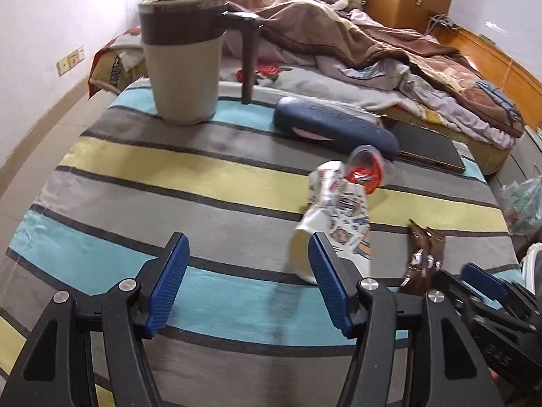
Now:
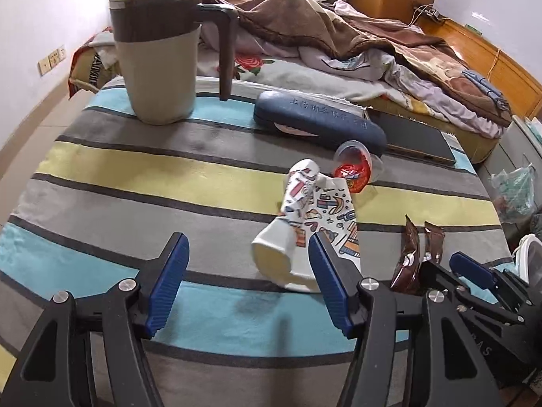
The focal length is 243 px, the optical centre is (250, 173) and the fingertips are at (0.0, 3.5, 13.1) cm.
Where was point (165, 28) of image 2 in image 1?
[191, 34]
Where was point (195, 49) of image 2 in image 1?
[219, 55]
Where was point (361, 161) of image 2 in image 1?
[373, 165]
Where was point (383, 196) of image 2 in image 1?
[393, 199]
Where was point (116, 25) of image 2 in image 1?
[145, 29]
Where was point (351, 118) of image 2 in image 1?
[365, 125]
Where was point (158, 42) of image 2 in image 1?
[184, 47]
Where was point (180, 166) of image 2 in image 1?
[203, 164]
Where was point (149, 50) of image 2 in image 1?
[176, 54]
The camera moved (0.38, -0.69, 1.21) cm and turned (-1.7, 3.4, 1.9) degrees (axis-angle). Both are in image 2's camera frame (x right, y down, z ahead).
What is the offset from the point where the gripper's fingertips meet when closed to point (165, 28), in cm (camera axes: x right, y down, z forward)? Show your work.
Same point in image 1: (191, 34)
Lens distortion: too large to triangulate
Depth by eye ≈ 16.0 cm
Right of the camera ≈ -6.8 cm
Down from the camera ≈ -11.6 cm
From the fingertips = (right, down, depth) - fingertips = (-6.8, -11.6, 16.0) - (0.0, 3.5, 13.1) = (-6.8, -15.1, 2.9) cm
Between the fingers? no
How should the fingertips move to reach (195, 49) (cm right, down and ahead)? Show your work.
Same point in image 1: (219, 55)
Lens distortion: too large to triangulate
Depth by eye ≈ 19.6 cm
Right of the camera ≈ -5.0 cm
Down from the camera ≈ -11.3 cm
From the fingertips = (right, down, depth) - fingertips = (-5.0, -11.3, 19.6) - (0.0, 3.5, 13.1) = (-5.0, -14.8, 6.5) cm
Between the fingers? no
